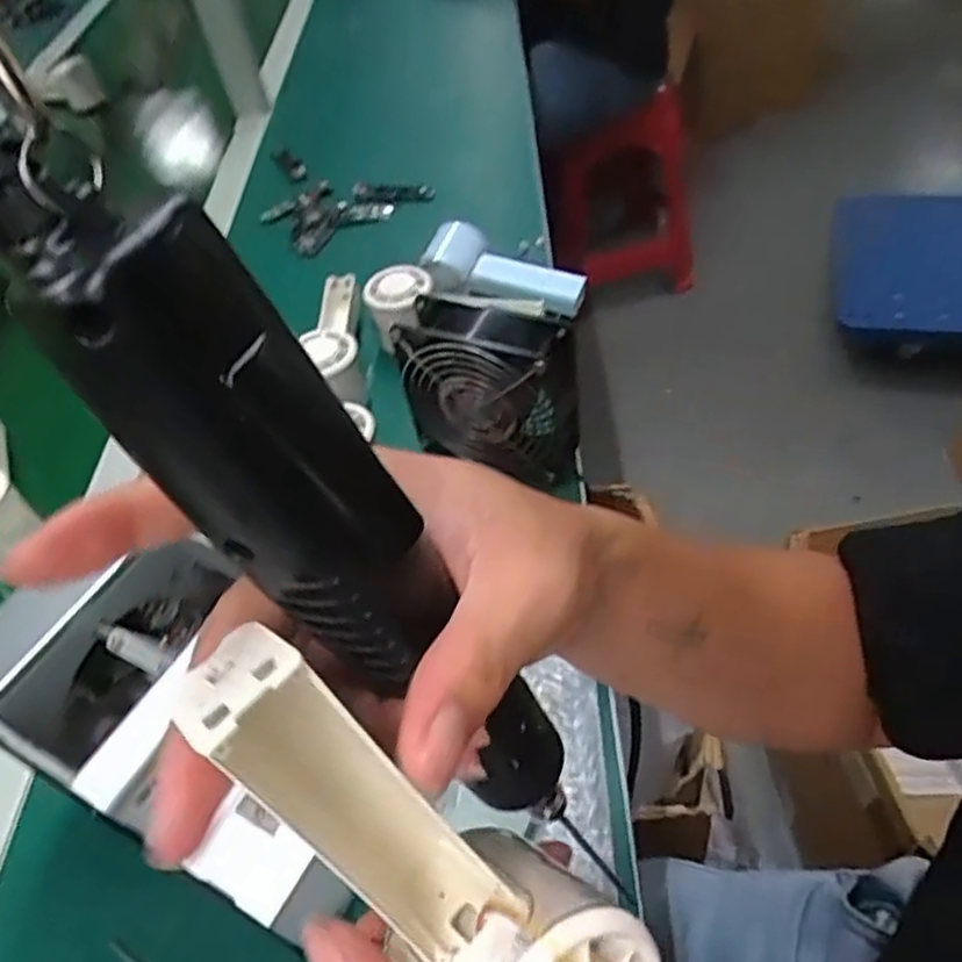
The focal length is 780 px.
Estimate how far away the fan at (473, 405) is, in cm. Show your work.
Edge pixels: (422, 297), (569, 479)
True size ~ 16.6 cm
Apparent size = sqrt((569 - 422)**2 + (479 - 297)**2) = 234 px
Distance = focal length * true size / apparent size = 780 * 16.6 / 234 = 55.3 cm
